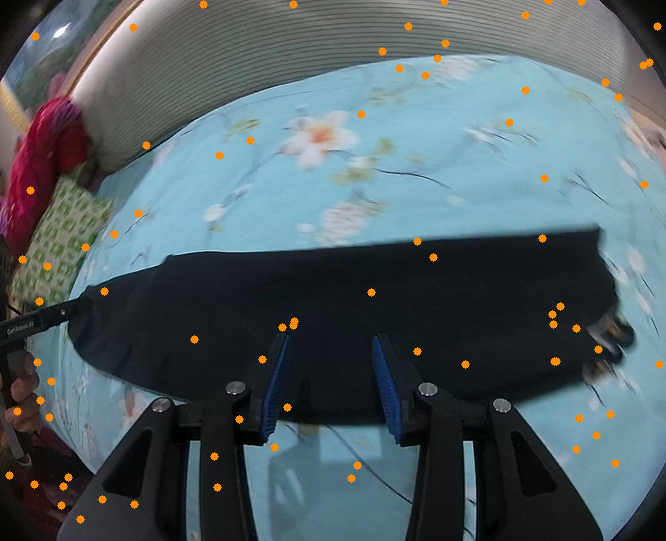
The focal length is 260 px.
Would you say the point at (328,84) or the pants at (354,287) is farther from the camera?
The point at (328,84) lies farther out.
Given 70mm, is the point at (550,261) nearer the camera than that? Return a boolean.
false
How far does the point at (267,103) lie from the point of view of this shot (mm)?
Approximately 348mm.
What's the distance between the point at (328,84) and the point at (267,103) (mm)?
They're about 105mm apart.
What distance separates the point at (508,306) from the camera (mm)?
I'd say 141mm.
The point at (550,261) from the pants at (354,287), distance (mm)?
About 155mm, straight-line.
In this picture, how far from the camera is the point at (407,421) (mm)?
Roughly 67mm.
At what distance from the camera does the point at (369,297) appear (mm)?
Estimated at 178mm.
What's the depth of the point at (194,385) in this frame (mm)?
The point at (194,385) sits about 183mm away.
